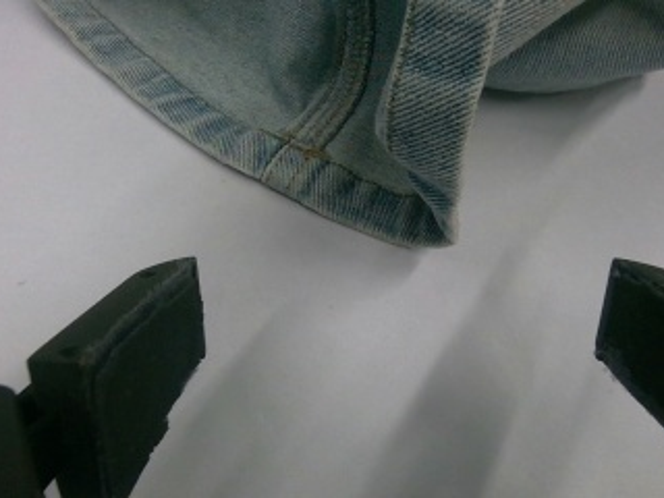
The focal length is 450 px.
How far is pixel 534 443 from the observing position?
0.11 meters

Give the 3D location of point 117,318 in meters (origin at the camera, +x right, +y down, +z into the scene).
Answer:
(-0.031, 0.010, 0.067)

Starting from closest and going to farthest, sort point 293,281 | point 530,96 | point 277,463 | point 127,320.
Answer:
point 127,320 → point 277,463 → point 293,281 → point 530,96

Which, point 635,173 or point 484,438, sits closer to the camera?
point 484,438

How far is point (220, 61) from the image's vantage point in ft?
0.54

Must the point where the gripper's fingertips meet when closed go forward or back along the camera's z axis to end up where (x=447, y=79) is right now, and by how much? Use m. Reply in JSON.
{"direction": "back", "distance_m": 0.022}

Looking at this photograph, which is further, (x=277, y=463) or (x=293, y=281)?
(x=293, y=281)

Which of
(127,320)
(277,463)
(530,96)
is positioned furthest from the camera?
(530,96)

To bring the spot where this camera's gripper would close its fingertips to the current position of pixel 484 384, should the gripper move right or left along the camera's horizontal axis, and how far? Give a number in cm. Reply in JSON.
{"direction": "right", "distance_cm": 2.4}

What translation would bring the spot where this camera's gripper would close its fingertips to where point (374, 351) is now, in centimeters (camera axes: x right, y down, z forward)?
(-0.5, 2.0, 0.9)

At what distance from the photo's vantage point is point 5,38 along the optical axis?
6.58 inches

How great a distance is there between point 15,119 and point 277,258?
0.10 meters

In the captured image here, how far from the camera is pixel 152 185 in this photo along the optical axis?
0.14 m

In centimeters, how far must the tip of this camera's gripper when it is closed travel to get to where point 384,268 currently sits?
2.2

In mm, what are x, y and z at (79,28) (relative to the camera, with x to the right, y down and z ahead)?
(-92, -81, 170)

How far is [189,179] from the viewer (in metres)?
0.14

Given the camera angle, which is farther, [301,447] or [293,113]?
[293,113]

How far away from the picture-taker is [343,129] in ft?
0.49

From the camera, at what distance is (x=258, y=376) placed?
0.378ft

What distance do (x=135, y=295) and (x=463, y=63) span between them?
7.4 cm

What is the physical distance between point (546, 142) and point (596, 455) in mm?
114

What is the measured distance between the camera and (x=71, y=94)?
157 millimetres

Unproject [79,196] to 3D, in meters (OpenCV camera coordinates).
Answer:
(-0.074, -0.016, 0.137)

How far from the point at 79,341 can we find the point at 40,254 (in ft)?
0.26

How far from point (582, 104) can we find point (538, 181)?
2.16 inches

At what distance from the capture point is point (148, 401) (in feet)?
0.23

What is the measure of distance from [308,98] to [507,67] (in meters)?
0.07
